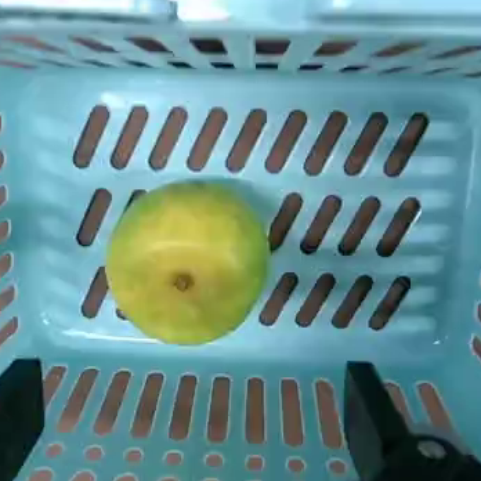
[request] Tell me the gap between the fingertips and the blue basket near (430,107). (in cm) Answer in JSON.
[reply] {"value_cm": 20.2}
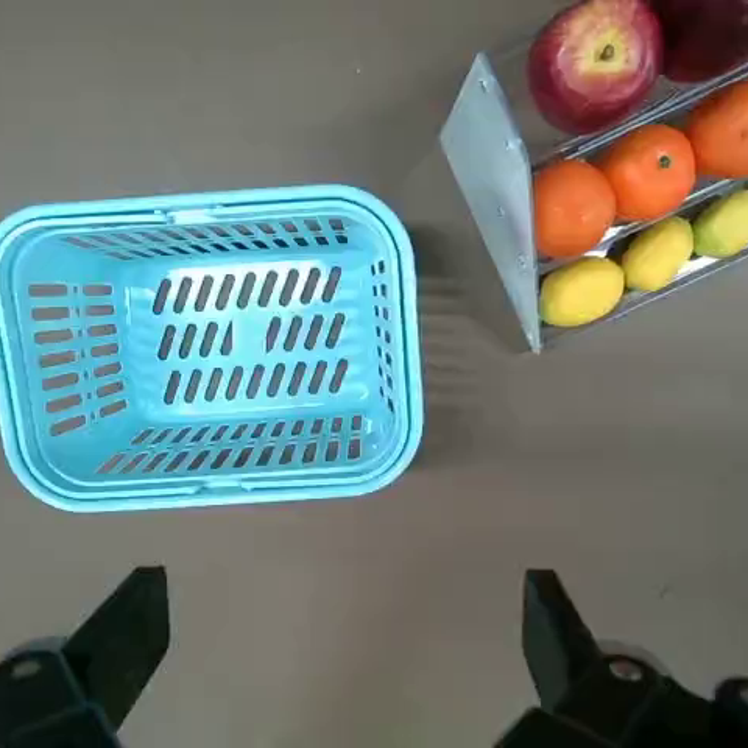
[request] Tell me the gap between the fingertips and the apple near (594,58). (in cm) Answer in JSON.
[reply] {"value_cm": 33.7}
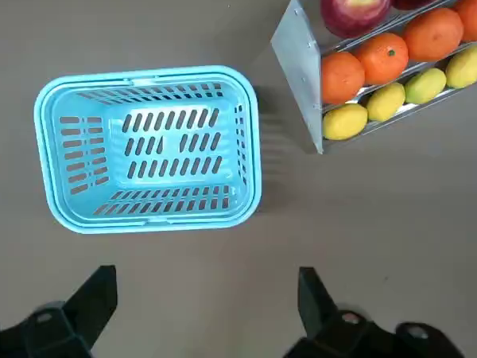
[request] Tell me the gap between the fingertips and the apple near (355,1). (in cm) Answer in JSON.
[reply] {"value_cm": 33.5}
